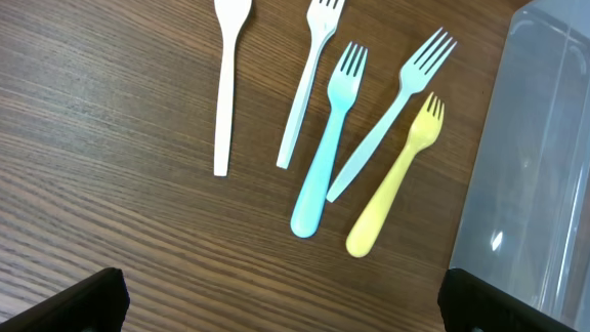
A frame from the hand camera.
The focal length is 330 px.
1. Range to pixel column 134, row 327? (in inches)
roughly 9 in
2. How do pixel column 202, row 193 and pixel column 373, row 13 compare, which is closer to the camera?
pixel column 202, row 193
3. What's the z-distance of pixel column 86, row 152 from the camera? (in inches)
roughly 9 in
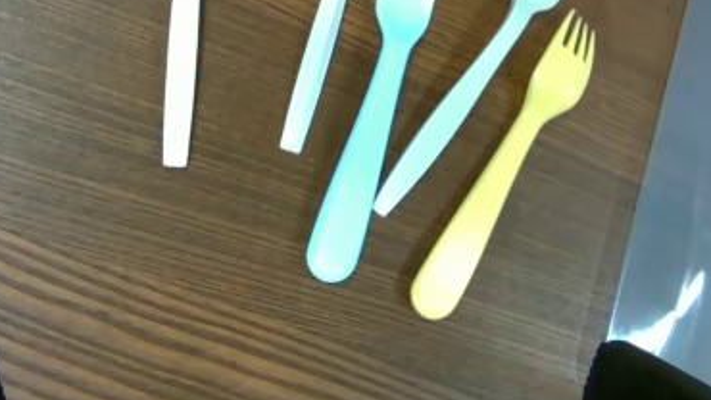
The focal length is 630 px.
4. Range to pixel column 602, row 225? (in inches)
roughly 12 in
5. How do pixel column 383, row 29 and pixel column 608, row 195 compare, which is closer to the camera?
pixel column 383, row 29
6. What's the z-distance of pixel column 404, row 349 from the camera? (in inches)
roughly 11 in
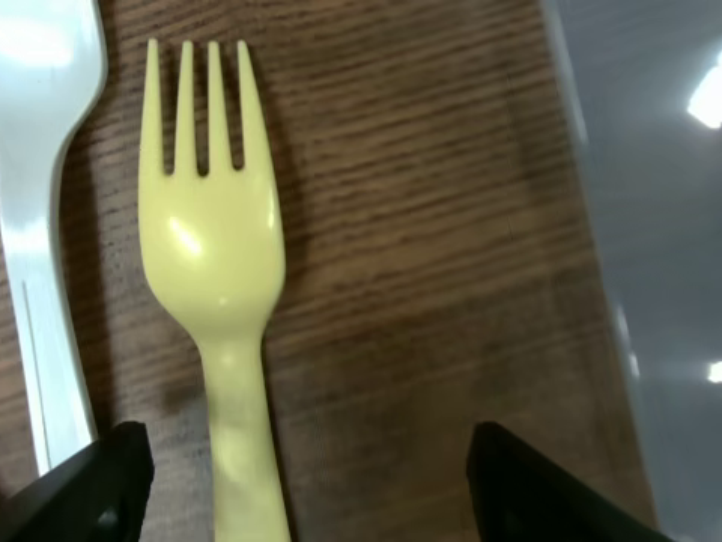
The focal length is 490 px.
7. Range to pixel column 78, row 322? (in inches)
roughly 4 in
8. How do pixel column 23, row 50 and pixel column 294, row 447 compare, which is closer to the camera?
pixel column 23, row 50
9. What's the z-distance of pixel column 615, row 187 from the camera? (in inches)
roughly 4 in
